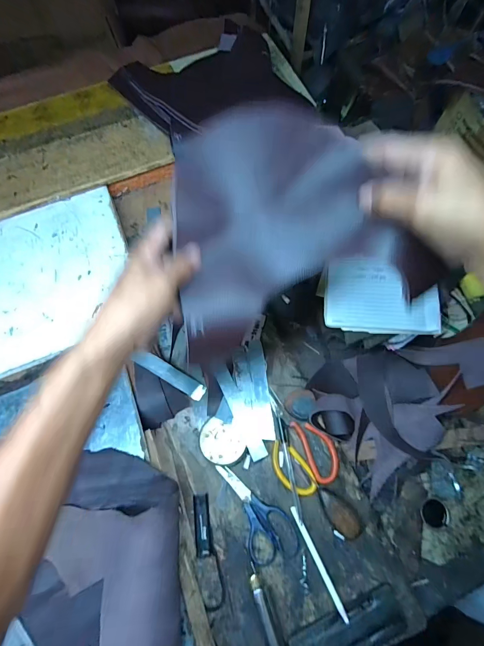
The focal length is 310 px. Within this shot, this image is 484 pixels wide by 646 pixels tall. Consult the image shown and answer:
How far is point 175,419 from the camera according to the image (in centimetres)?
53.1

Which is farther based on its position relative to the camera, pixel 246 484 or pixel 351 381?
pixel 351 381

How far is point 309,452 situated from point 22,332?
538mm

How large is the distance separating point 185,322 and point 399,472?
1.441 feet

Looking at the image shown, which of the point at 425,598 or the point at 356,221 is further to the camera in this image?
the point at 425,598

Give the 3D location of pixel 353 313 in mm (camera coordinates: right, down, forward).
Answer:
(161, -13, 456)

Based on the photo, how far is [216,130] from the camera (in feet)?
0.968

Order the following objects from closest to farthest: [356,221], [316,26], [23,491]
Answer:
[23,491]
[356,221]
[316,26]

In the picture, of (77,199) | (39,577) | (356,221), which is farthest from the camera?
(77,199)

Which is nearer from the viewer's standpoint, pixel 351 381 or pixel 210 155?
pixel 210 155

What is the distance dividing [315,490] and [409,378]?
0.772 feet

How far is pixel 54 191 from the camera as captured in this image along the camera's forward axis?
0.637m

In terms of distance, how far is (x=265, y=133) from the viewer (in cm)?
30.1

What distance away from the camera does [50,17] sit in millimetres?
1528

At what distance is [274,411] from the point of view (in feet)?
1.691

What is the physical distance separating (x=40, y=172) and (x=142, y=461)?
60.7 centimetres

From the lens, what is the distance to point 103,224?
631mm

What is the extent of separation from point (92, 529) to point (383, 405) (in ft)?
1.573

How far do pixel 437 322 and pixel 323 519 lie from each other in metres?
0.332

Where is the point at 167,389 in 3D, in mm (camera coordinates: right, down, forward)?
(-127, 113, 534)

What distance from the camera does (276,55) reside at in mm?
733

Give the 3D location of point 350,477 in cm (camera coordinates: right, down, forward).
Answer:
(16.8, 24.0, 48.8)

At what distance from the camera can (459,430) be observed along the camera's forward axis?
0.518m
